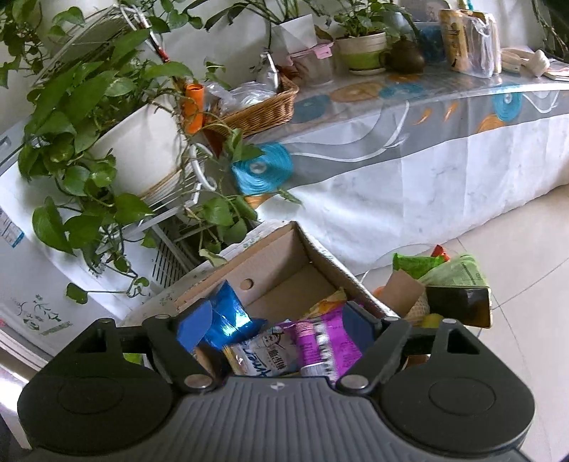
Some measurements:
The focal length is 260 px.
Query: How much distance separates the camera from the box at (277, 270) (centimetres)?
Result: 36.4 cm
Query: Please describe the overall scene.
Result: A dark gripper is held over an open cardboard box with colourful packets in it, and more packets lie on the pale tiled floor to the right. Behind the box are leafy potted plants, a wicker basket and a long surface draped with a patterned cover.
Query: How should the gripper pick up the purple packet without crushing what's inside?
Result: Grip it gently by an edge
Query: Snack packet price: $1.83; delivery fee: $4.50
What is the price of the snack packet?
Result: $1.83
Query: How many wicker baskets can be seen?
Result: One
